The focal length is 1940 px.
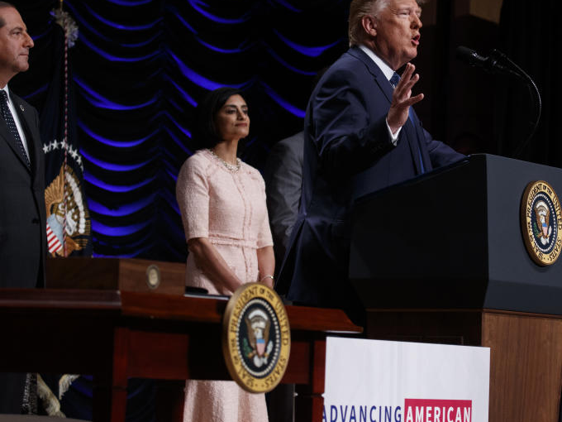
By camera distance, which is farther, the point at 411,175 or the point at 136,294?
the point at 411,175

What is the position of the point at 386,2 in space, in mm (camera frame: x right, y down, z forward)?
(269, -532, 4963)

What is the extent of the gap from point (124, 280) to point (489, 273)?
1473mm

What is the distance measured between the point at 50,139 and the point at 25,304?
22.8ft

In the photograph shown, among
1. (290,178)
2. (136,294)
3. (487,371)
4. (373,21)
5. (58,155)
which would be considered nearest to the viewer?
(136,294)

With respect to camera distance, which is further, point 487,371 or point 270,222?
point 270,222

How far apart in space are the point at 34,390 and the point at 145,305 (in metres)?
6.20

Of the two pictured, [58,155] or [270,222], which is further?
[58,155]

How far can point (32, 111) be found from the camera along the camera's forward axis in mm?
6037

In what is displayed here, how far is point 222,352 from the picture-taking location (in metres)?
3.00

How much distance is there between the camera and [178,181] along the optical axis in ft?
22.3

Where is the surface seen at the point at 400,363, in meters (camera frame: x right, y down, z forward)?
(0.25, 0.32, 4.04)

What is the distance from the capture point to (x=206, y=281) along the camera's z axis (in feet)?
21.7

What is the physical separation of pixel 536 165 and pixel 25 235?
5.56 feet

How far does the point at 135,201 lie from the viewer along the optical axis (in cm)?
1041

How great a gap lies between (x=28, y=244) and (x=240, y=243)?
134cm

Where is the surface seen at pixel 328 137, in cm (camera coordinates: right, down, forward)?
(11, -17, 447)

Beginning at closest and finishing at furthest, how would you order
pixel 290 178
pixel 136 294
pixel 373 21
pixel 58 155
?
pixel 136 294 → pixel 373 21 → pixel 290 178 → pixel 58 155

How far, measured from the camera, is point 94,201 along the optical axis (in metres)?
10.1

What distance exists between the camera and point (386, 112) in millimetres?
4750

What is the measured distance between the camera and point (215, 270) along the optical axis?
6.53m

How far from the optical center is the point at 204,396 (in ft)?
20.7

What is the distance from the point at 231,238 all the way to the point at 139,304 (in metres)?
4.07
